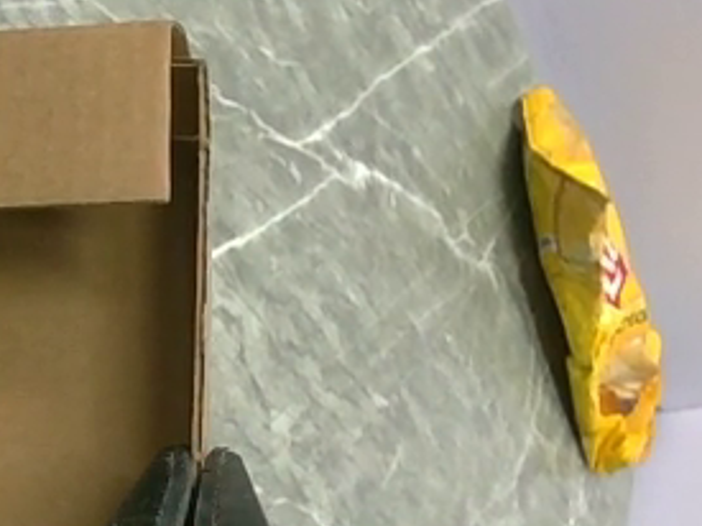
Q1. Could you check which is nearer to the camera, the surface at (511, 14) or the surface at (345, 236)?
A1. The surface at (345, 236) is nearer the lens.

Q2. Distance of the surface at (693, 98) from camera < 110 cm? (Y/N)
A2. Y

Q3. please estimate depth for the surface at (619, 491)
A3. I'd say 70.7 cm.

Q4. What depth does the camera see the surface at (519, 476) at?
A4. The surface at (519, 476) sits about 56.1 cm away.

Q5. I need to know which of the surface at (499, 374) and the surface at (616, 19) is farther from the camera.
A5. The surface at (616, 19) is more distant.

